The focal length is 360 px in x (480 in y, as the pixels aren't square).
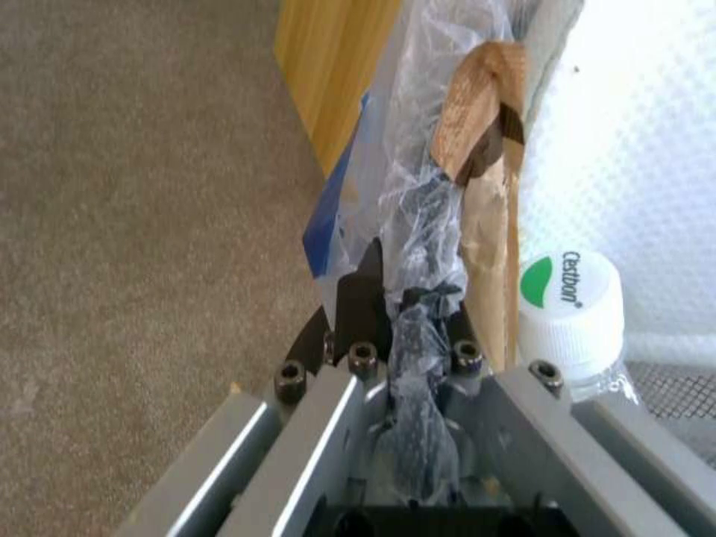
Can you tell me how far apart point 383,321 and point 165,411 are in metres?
0.35

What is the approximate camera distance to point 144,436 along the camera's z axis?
0.36 m

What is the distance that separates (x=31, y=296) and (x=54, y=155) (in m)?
0.15

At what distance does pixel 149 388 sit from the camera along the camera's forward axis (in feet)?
1.25

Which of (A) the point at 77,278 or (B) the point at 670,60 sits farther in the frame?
(A) the point at 77,278

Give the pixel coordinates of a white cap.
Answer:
(570,298)

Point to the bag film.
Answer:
(418,329)

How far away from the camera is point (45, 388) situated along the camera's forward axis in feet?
1.14

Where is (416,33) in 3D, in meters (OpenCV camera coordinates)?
(0.021, -0.063, 0.127)

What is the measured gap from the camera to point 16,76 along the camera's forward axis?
1.529 feet

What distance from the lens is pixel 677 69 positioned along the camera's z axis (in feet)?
0.40

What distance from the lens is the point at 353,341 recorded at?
4.34 inches

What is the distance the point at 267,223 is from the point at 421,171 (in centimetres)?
43.1

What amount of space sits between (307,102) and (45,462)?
499mm

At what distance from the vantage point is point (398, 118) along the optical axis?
0.13 meters

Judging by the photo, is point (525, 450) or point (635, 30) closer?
point (525, 450)

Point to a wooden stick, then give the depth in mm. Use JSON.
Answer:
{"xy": [485, 98], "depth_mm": 113}

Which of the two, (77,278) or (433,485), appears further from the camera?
(77,278)

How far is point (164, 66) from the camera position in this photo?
0.57 m

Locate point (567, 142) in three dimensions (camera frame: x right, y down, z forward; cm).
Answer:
(8.2, -3.8, 14.0)
